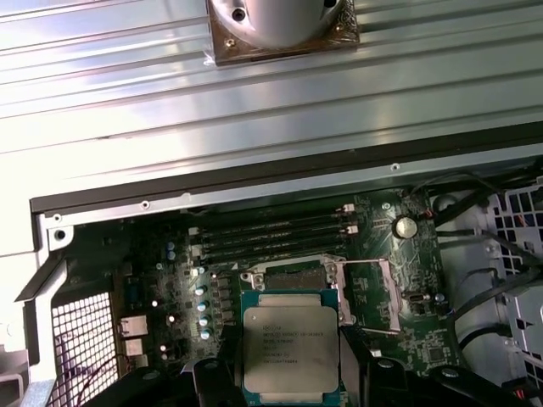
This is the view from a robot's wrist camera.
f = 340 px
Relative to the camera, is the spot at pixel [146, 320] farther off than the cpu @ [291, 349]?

Yep

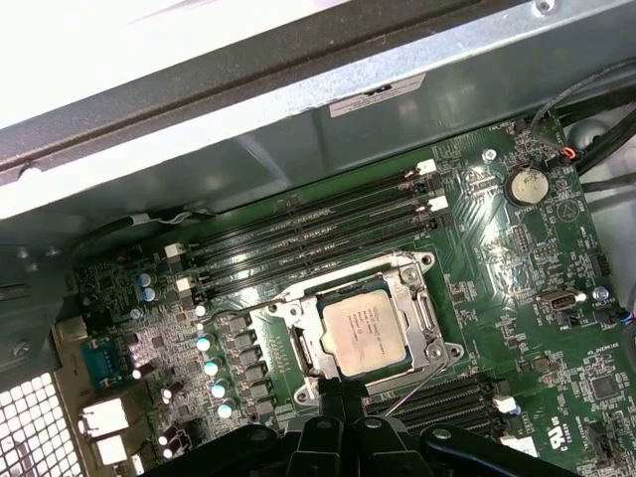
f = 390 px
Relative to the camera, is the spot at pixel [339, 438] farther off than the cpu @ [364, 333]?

Nope

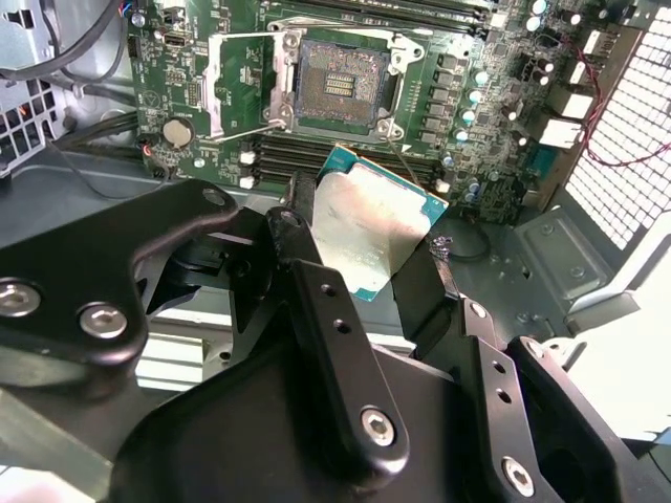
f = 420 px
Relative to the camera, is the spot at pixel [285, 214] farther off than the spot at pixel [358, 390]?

Yep

